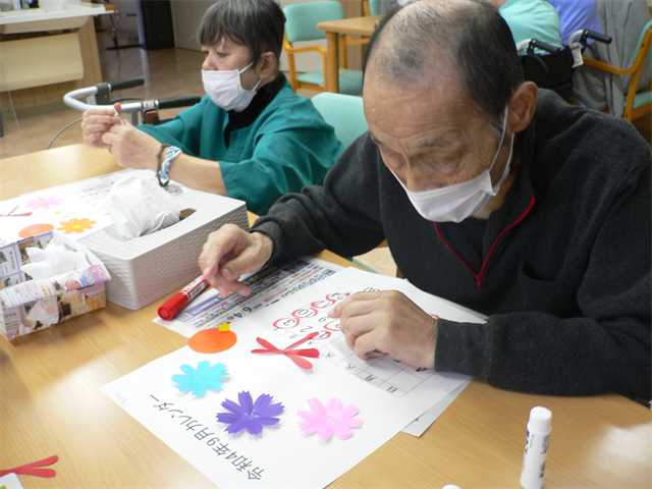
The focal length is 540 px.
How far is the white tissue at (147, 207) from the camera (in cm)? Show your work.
Opposite edges: (115, 225), (172, 197)
Physical size parallel to the image plane ≈ 12.9 cm
Apparent size = √((172 - 115)² + (225 - 197)²) = 64 px
Distance from the camera = focal length · physical size / apparent size = 540 · 12.9 / 64 = 108.8 cm
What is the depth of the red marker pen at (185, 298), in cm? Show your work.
Opposite edges: (159, 317), (206, 280)
Physical size parallel to the image plane ≈ 10.7 cm
Apparent size = √((206 - 159)² + (317 - 280)²) = 60 px
Distance from the camera = focal length · physical size / apparent size = 540 · 10.7 / 60 = 96.3 cm
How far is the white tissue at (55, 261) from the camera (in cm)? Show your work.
Opposite edges: (20, 268), (84, 253)
Physical size parallel to the image plane ≈ 11.7 cm
Apparent size = √((84 - 20)² + (268 - 253)²) = 66 px
Distance from the camera = focal length · physical size / apparent size = 540 · 11.7 / 66 = 95.7 cm
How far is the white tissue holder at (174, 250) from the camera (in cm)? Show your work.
Opposite edges: (105, 285), (248, 218)
Physical size parallel to the image plane ≈ 29.3 cm
Apparent size = √((248 - 105)² + (285 - 218)²) = 158 px
Distance from the camera = focal length · physical size / apparent size = 540 · 29.3 / 158 = 100.1 cm
